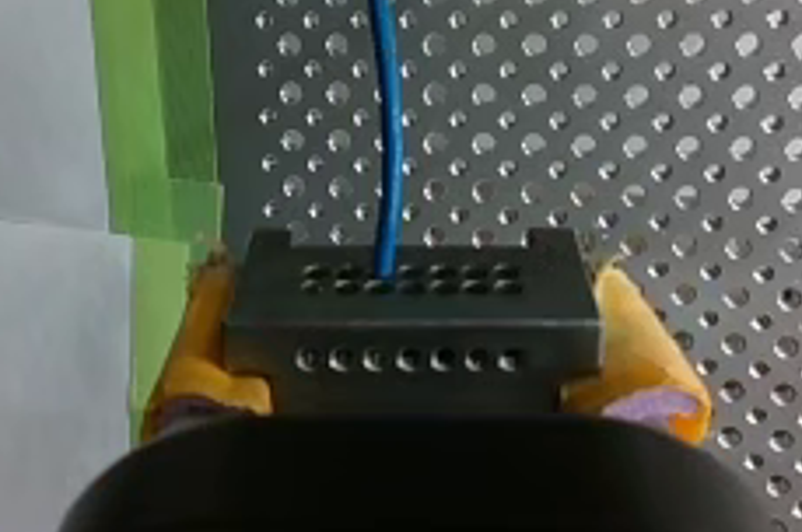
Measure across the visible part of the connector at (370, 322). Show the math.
Physical span ~ 4.1 cm
Edge pixels: (225, 322), (597, 322)
Span in pixels = 597 - 225 = 372 px
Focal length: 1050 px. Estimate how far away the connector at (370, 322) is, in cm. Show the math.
Depth = focal length * physical span / span in pixels = 1050 * 4.1 / 372 = 11.6 cm
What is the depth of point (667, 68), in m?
0.411
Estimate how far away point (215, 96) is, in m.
0.440
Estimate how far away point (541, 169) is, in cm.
42.3
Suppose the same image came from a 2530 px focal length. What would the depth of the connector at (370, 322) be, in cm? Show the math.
Depth = focal length * physical span / span in pixels = 2530 * 4.1 / 372 = 27.9 cm
